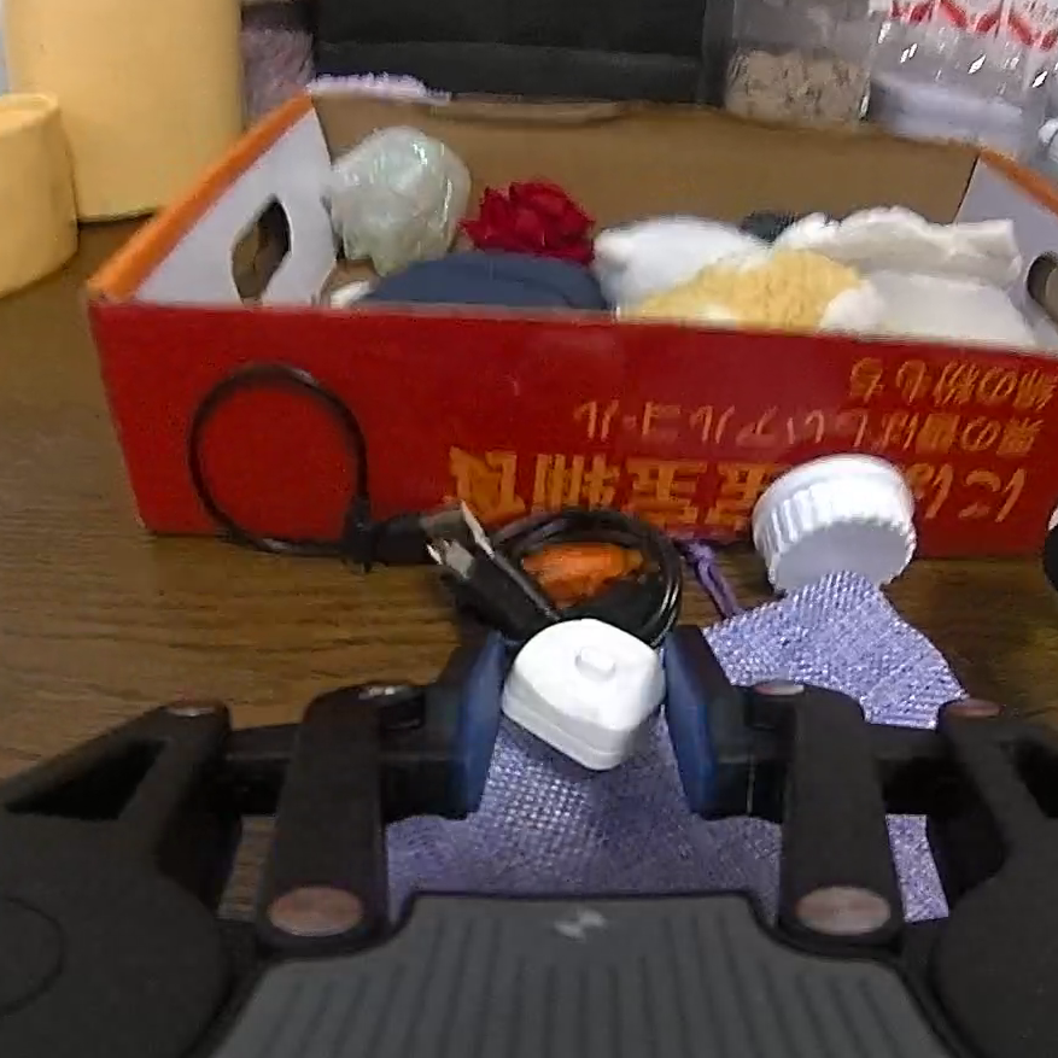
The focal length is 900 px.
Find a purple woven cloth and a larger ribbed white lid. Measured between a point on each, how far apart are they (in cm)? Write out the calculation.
Purple woven cloth: at (836, 659), depth ≈ 19.4 cm
Larger ribbed white lid: at (836, 526), depth ≈ 20.2 cm
Offset in the image plane ≈ 3.0 cm
Depth offset = 20.2 - 19.4 = 0.8 cm
Distance = √(offset in the image plane² + depth offset²) = √(3.0² + 0.8²) = 3.1 cm
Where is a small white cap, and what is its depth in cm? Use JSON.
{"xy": [583, 691], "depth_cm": 14.1}
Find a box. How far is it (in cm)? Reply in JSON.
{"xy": [703, 454], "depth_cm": 21.3}
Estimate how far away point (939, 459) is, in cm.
21.7
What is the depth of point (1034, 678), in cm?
20.4
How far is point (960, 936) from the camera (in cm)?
5.4
